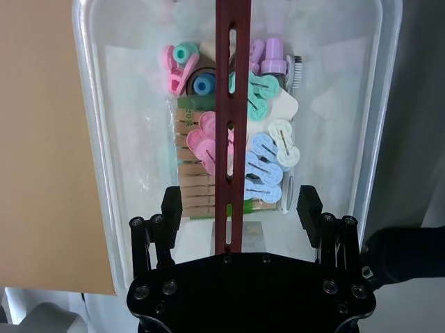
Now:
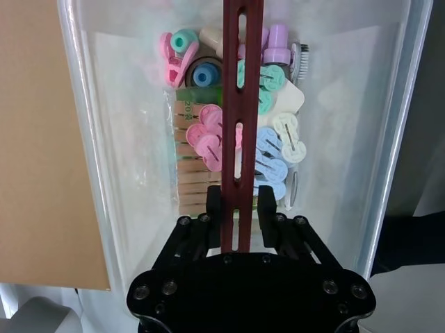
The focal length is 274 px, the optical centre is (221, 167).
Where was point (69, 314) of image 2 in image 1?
[76, 320]
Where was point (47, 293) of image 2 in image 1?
[55, 298]
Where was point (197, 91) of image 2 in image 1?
[197, 99]
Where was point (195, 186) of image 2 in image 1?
[194, 189]
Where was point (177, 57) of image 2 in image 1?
[179, 67]
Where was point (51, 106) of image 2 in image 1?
[62, 114]
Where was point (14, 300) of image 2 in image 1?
[22, 305]
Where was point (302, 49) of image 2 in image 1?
[296, 60]
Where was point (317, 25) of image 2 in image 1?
[309, 38]
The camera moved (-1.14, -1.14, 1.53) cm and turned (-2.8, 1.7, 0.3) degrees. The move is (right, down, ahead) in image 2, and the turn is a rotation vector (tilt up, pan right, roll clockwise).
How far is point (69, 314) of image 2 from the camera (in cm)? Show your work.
Match in image 1: (76, 320)
Lens distortion: small
Corrected for the turn = (76, 320) rotated by (2.8, -1.7, -0.3) degrees = (70, 306)
Parallax in y = 306 - 314 = -8 px, too small to triangulate
Depth ≈ 51.6 cm
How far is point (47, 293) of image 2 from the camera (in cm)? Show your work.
Match in image 1: (55, 298)
Lens distortion: small
Corrected for the turn = (55, 298) rotated by (2.8, -1.7, -0.3) degrees = (48, 285)
Parallax in y = 285 - 293 = -8 px, too small to triangulate
Depth ≈ 63.3 cm
